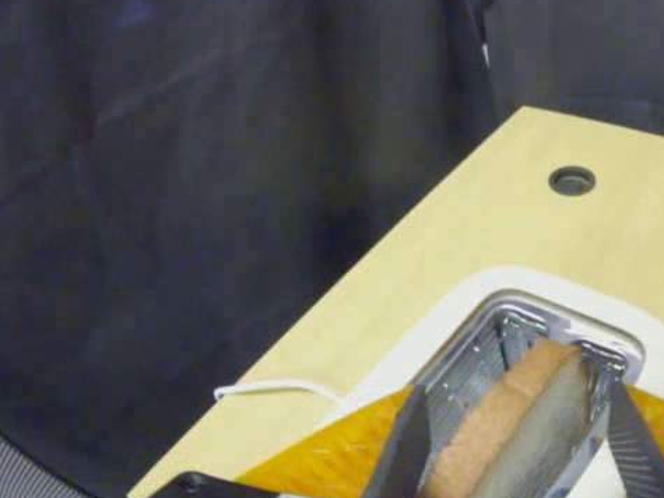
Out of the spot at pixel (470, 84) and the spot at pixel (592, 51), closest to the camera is the spot at pixel (592, 51).
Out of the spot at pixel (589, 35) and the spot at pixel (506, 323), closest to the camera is the spot at pixel (506, 323).
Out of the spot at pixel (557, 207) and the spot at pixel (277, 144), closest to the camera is the spot at pixel (557, 207).
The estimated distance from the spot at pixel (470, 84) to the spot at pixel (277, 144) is 14.5 inches.
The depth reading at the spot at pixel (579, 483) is 5.1 inches.
